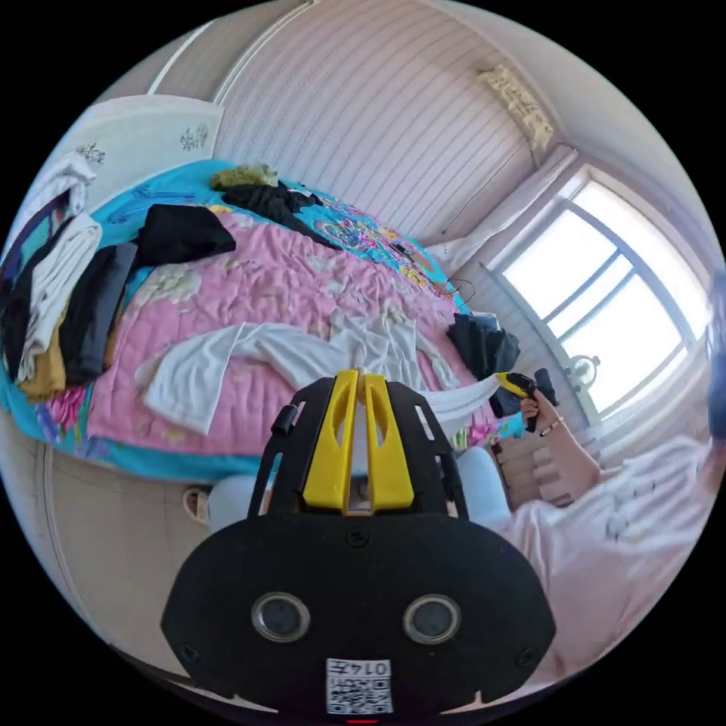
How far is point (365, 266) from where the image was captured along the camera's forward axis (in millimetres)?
1124

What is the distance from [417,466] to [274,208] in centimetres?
141.5

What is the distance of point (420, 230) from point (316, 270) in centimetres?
232.4

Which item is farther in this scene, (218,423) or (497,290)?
(497,290)

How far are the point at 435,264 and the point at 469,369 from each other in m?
1.751

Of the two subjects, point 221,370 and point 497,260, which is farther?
point 497,260

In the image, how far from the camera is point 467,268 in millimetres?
2612

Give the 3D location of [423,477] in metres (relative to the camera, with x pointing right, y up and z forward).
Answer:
(0.020, -0.037, 0.067)

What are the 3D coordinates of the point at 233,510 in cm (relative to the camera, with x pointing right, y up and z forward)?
(-25.7, -27.0, 30.9)

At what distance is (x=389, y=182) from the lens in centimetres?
184.4

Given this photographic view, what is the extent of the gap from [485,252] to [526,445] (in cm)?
248.5

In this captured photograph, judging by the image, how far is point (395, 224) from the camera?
7.592ft

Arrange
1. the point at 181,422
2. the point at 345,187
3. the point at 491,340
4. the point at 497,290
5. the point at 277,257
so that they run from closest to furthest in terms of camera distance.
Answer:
the point at 181,422 < the point at 277,257 < the point at 491,340 < the point at 345,187 < the point at 497,290

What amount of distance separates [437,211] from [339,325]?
260.2cm

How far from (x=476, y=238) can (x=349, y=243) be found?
6.910 ft

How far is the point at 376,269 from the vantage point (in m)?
1.195

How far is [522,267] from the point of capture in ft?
7.227

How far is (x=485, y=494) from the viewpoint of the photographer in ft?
1.880

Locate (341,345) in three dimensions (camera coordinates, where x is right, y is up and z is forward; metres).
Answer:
(-0.078, 0.073, 0.641)

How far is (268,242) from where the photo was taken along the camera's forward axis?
0.756 meters

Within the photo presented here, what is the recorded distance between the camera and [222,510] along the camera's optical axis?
304 mm

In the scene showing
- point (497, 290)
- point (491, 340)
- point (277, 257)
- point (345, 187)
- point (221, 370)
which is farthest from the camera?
point (497, 290)

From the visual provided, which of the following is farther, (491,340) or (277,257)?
(491,340)
